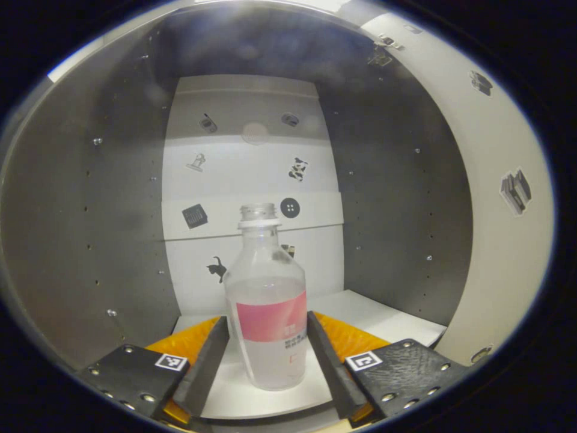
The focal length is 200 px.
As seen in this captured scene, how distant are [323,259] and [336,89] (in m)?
0.453

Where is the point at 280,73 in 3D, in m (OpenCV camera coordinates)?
(-0.006, -0.450, 0.394)

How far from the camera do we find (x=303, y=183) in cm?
39.8

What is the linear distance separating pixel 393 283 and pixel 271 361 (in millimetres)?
270

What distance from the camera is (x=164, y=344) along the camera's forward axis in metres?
0.073

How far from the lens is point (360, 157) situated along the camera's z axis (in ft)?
1.130

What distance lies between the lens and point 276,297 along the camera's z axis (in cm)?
10.4

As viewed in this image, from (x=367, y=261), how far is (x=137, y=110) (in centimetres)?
47.9

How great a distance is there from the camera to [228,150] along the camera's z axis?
1.162 feet

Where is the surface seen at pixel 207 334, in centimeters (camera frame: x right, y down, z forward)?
(-5.3, 9.3, 10.0)

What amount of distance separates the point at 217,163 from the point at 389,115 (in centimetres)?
33.5

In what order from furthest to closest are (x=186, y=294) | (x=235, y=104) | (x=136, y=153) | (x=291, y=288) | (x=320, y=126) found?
(x=320, y=126) → (x=235, y=104) → (x=186, y=294) → (x=136, y=153) → (x=291, y=288)

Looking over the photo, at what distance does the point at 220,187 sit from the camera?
34.4cm

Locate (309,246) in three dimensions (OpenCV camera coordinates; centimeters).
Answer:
(4.5, 7.0, 39.3)

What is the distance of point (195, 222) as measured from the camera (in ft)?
1.058

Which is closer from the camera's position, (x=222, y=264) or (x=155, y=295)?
(x=155, y=295)

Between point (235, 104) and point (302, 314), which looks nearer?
point (302, 314)

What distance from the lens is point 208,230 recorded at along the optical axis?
329mm

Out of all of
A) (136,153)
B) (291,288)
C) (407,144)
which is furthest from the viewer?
(407,144)

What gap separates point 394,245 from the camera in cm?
28.9

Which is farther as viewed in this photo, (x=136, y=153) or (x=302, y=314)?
(x=136, y=153)

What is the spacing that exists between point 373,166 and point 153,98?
40.4cm

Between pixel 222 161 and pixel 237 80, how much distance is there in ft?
0.936
